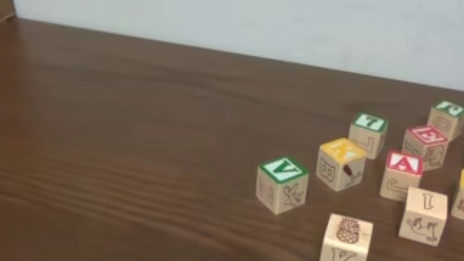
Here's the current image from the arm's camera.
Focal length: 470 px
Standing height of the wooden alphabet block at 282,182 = 31 mm
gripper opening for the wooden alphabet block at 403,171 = 28 mm
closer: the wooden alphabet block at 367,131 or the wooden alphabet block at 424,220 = The wooden alphabet block at 424,220
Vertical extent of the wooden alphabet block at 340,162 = 32 mm
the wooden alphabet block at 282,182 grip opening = 40 mm
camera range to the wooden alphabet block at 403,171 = 383 mm
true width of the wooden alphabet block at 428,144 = 39 mm
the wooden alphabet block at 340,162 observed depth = 385 mm
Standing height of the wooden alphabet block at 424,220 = 31 mm
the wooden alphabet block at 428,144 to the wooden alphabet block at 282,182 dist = 150 mm
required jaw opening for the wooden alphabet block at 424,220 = 29 mm
